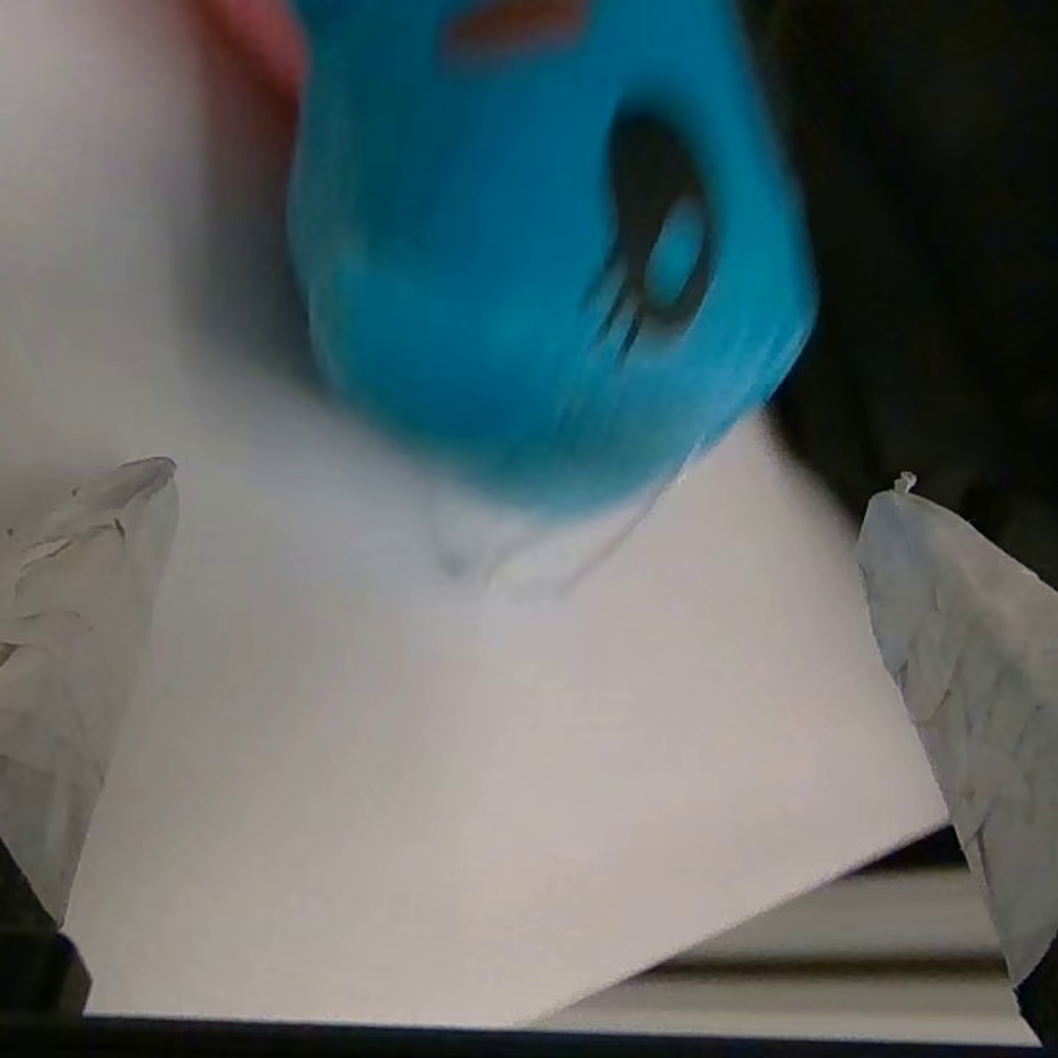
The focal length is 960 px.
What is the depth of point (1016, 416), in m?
0.342
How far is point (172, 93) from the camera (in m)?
0.179
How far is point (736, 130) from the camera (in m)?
0.156
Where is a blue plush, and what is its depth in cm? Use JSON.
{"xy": [548, 237], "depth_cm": 14.6}
